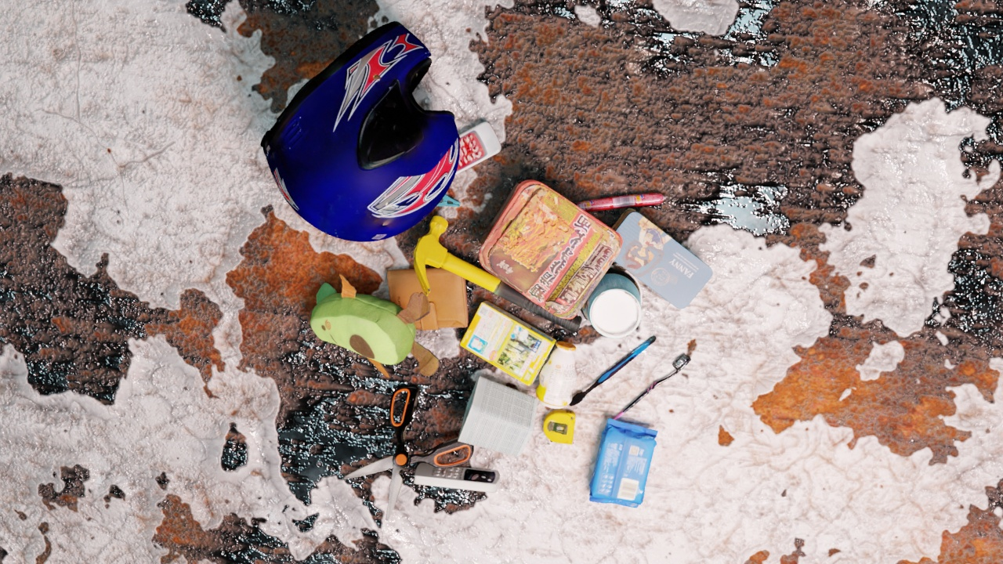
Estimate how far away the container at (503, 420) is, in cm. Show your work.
Edges: (506, 385), (488, 449)
Real span across the view ≈ 11.2 cm
Apparent span = √((506 - 488)² + (449 - 385)²) = 66 px
Focal length ≈ 720 px
Depth = focal length × real span / apparent span = 720 × 11.2 / 66 = 122.2 cm
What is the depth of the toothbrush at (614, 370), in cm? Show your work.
Edges: (569, 404), (655, 336)
Real span across the view ≈ 18.7 cm
Apparent span = √((655 - 569)² + (404 - 336)²) = 110 px
Depth = focal length × real span / apparent span = 720 × 18.7 / 110 = 122.4 cm
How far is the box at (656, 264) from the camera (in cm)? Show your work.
Edges: (613, 227), (698, 292)
Real span across the view ≈ 17.4 cm
Apparent span = √((698 - 613)² + (292 - 227)²) = 107 px
Depth = focal length × real span / apparent span = 720 × 17.4 / 107 = 117.1 cm
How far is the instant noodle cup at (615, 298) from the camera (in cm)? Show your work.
Edges: (613, 267), (612, 338)
Real span across the view ≈ 11.3 cm
Apparent span = √((613 - 612)² + (338 - 267)²) = 71 px
Depth = focal length × real span / apparent span = 720 × 11.3 / 71 = 114.6 cm
